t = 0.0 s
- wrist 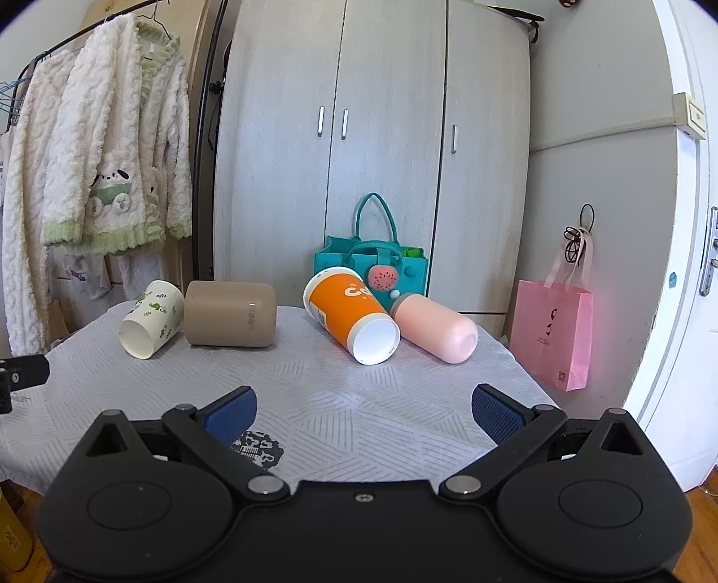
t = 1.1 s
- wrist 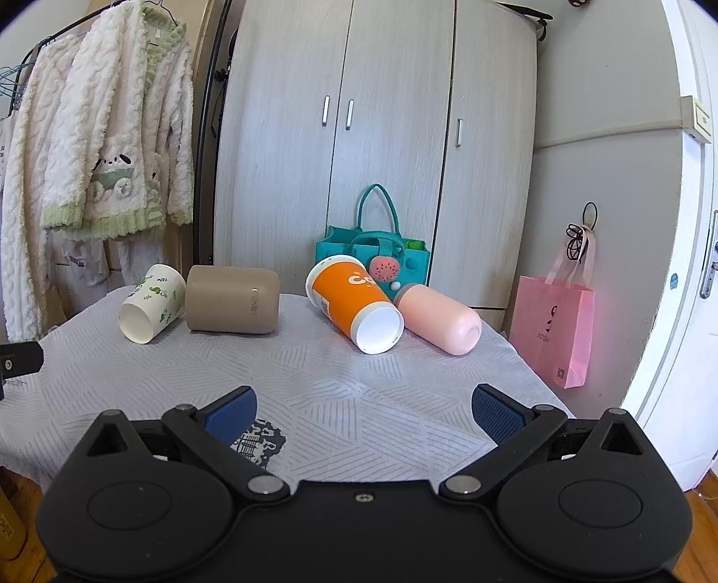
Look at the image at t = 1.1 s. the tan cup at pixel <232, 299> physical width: 7.3 centimetres.
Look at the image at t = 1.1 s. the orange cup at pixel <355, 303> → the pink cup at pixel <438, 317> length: 10.1 centimetres.
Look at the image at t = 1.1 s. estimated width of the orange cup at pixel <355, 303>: 6.9 centimetres.
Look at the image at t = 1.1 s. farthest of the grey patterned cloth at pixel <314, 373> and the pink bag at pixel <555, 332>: The pink bag.
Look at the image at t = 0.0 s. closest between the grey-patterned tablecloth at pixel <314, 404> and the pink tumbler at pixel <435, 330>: The grey-patterned tablecloth.
